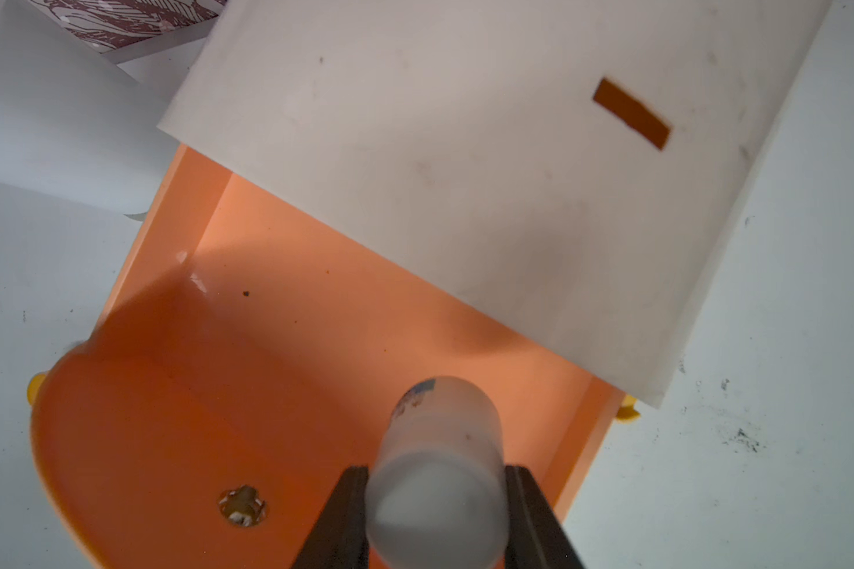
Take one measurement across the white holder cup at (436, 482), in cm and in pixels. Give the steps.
Actual size ≈ 2.8 cm
Edges: (367, 485), (504, 480)
Apparent size = √((504 − 367)² + (485 − 480)²) = 137 px
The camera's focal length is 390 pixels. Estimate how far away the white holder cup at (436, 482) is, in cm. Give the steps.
Distance from the camera = focal length × actual size / apparent size = 390 × 2.8 / 137 = 8.0 cm
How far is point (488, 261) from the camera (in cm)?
8.9
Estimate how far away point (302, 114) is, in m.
0.098
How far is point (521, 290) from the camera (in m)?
0.090
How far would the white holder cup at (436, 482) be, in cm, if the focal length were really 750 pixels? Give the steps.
Distance from the camera = focal length × actual size / apparent size = 750 × 2.8 / 137 = 15.3 cm
